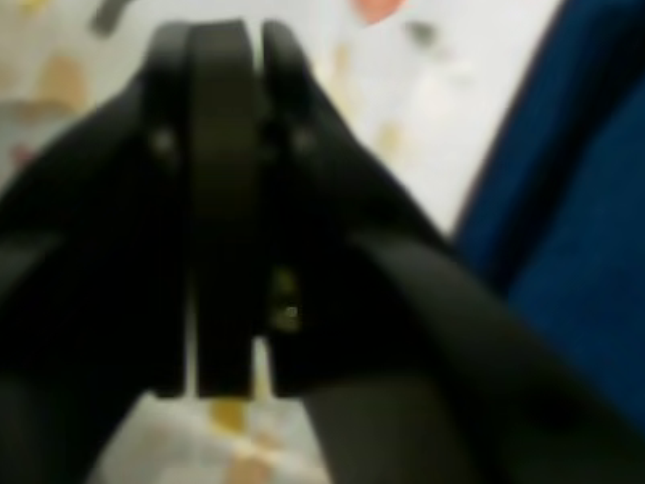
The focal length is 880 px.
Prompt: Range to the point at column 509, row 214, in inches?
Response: Approximately 6.9in.

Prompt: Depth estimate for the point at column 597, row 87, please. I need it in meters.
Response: Approximately 0.177m.

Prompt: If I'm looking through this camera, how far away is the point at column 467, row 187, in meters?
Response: Approximately 0.175m.

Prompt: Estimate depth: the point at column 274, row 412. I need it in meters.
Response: Approximately 0.170m.

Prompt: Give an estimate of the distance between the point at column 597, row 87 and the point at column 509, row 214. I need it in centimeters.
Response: Approximately 3.1cm.

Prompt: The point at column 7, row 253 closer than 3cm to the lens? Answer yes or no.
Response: No.

